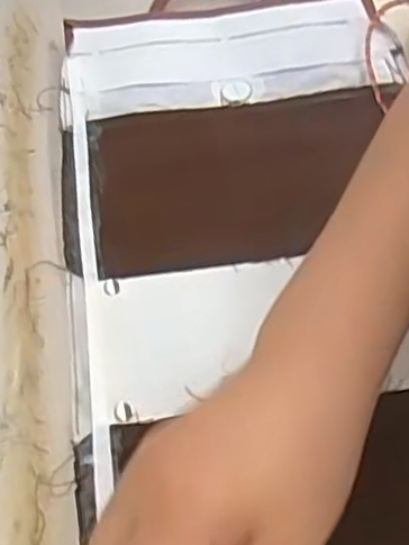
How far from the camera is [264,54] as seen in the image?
0.52 m

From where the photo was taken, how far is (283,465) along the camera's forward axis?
0.877ft

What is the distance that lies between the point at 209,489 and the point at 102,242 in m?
0.21

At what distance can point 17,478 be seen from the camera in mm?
371

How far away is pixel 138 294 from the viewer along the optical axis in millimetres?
424

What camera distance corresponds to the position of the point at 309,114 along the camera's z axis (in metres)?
0.49

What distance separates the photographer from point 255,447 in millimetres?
268

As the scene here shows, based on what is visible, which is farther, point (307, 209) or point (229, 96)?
point (229, 96)

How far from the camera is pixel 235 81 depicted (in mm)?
509

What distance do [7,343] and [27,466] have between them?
6.8cm

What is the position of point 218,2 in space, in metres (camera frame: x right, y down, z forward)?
(0.012, -0.221, 0.579)

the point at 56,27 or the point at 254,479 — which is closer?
the point at 254,479

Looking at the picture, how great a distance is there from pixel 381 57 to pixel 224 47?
11.2cm

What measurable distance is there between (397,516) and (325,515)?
0.353ft

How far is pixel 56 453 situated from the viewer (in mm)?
376

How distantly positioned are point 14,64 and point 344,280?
0.33m

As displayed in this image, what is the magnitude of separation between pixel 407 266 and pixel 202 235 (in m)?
0.15

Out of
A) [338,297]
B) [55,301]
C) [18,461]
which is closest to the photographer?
[338,297]

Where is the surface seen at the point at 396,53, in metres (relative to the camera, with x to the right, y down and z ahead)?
(0.138, -0.158, 0.521)

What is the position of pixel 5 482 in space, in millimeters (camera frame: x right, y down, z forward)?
(-97, 100, 370)

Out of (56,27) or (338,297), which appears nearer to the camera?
(338,297)

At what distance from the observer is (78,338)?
41.0 cm

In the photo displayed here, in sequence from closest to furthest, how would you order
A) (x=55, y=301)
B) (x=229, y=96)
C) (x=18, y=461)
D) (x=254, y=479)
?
(x=254, y=479) < (x=18, y=461) < (x=55, y=301) < (x=229, y=96)
